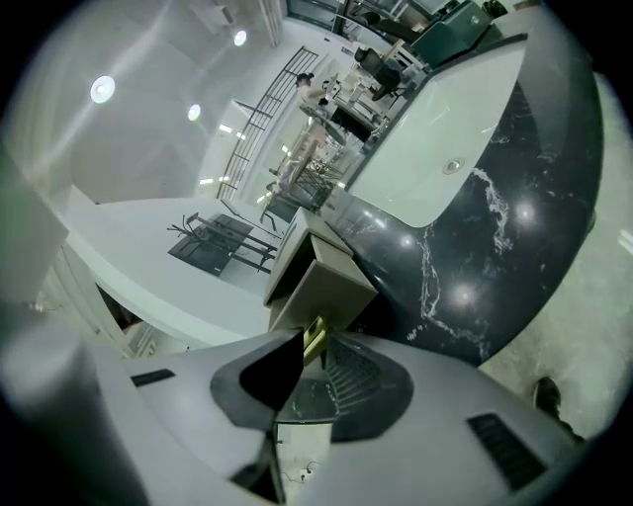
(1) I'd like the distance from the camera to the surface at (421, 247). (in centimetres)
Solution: 9.9 cm
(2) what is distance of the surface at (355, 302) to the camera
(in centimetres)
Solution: 11.1 cm
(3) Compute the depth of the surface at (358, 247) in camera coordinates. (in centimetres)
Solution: 18.0 cm
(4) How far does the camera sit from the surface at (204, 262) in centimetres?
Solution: 139.1 cm
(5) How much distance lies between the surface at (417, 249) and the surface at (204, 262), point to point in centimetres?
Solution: 182.0 cm
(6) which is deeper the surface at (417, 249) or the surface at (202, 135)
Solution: The surface at (202, 135)
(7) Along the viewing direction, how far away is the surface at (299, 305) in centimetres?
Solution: 11.0 cm
